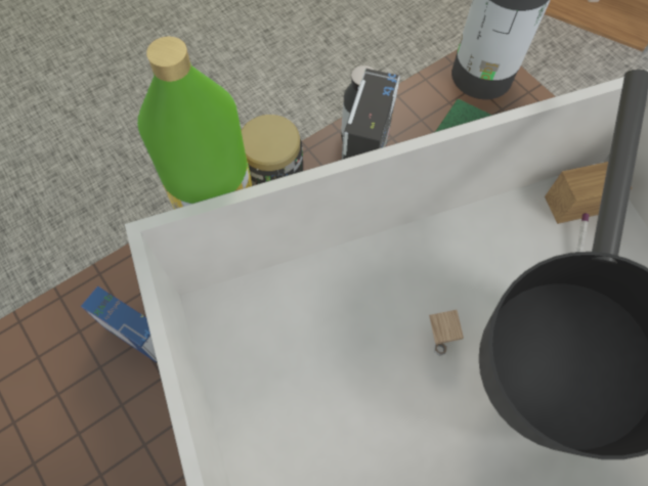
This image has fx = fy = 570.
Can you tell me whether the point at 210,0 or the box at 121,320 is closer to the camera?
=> The box at 121,320
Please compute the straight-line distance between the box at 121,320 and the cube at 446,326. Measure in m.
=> 0.343 m
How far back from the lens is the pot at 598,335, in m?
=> 0.560 m
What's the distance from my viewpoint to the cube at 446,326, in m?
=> 0.621 m
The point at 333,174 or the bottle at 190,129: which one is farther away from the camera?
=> The point at 333,174
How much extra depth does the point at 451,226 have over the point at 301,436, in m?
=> 0.113 m
